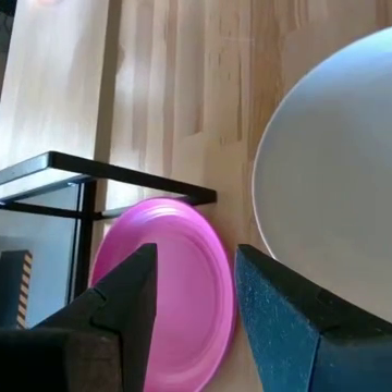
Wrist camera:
How far does the camera sit from the magenta plate at (172, 273)? No need to be exact. Answer: Approximately 363 mm
How far does the camera sit from the point at (353, 64)? No need to be exact. Answer: Approximately 271 mm
How far does the camera sit from the point at (219, 228)? No need to be exact. Answer: Approximately 343 mm
How far does the camera sit from the point at (107, 245)? No need to be exact. Answer: Approximately 405 mm
How far does the camera sit from the point at (296, 169)? No need to be exact. Answer: Approximately 300 mm
How far does the camera sit from the point at (184, 74)? No need to be exact. Answer: Approximately 418 mm
Tell me the distance between the camera and the point at (303, 17). No need to be exact. Answer: Approximately 334 mm
what's the real distance the point at (303, 17) to the magenta plate at (172, 273)
No need to be exact. Answer: Approximately 277 mm
